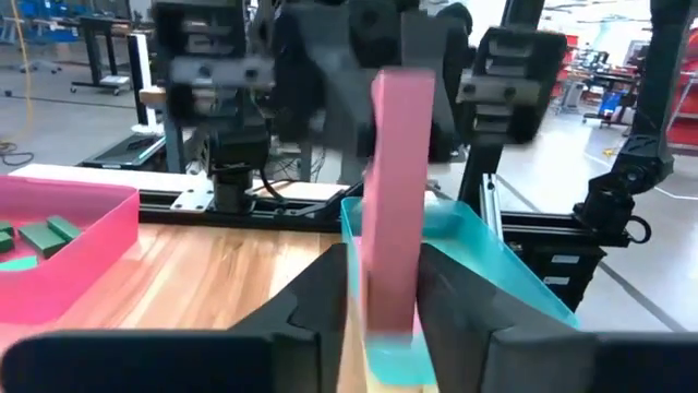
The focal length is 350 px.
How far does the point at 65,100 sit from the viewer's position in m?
4.13

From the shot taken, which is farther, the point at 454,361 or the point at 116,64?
the point at 116,64

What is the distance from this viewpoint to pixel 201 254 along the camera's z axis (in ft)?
1.51

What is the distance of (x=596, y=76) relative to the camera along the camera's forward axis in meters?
4.34

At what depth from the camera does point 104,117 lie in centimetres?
377.9

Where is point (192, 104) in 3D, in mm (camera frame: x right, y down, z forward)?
(-74, -45, 164)

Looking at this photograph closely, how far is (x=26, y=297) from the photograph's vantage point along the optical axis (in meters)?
0.32

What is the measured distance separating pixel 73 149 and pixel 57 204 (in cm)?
315.2

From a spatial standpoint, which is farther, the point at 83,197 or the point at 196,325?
the point at 83,197

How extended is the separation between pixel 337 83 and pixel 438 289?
7.2 centimetres

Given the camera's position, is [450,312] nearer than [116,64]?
Yes

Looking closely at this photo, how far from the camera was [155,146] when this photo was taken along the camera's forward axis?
1.74m

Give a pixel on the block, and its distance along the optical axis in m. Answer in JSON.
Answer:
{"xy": [393, 295], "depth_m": 0.096}

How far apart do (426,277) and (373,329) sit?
0.02 metres

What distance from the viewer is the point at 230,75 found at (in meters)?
0.16

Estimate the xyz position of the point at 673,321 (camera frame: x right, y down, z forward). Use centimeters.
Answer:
(162.2, 61.1, 176.3)

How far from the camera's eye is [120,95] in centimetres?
466.9

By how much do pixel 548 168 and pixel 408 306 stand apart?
13.072ft
